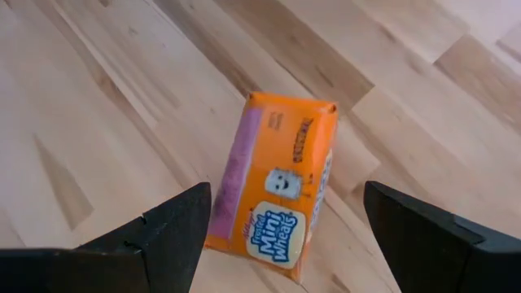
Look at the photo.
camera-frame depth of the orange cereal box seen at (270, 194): 10 cm
